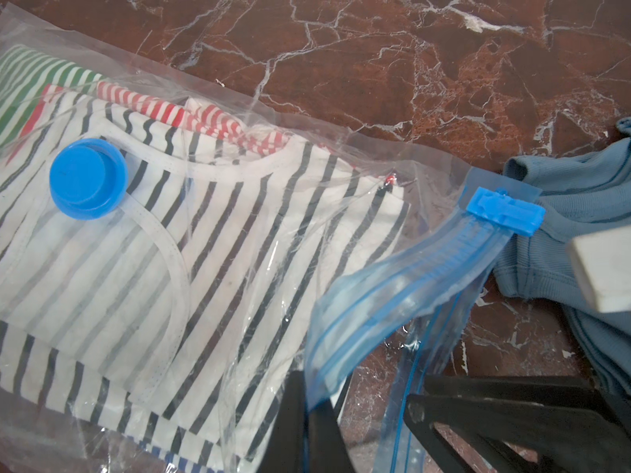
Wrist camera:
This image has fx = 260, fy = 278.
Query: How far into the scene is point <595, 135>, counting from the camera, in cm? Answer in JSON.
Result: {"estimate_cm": 26.6}
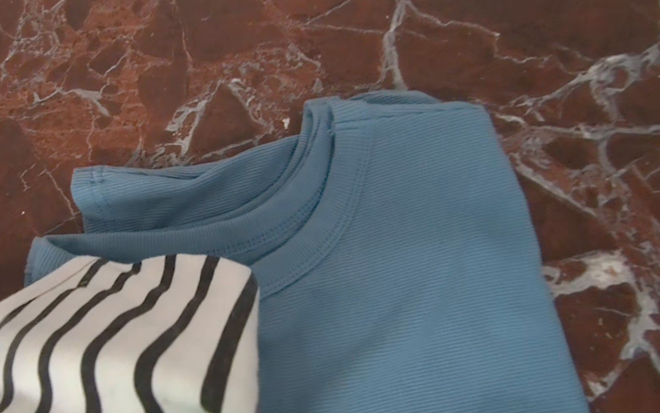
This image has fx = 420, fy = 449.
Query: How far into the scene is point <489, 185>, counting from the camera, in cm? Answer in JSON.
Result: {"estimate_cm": 24.6}
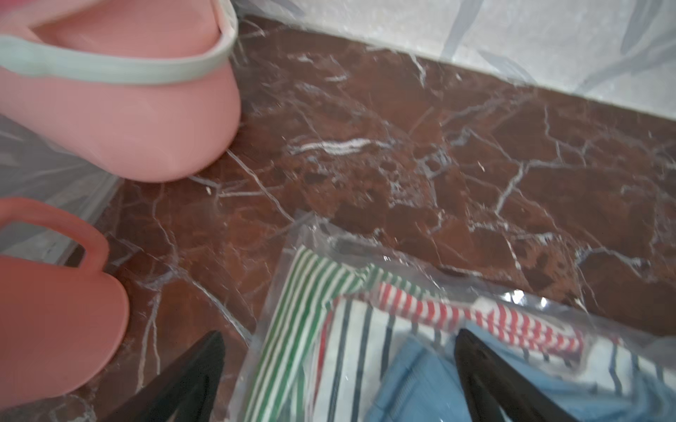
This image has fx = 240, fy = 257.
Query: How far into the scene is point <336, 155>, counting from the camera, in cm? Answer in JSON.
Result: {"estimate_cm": 29.0}
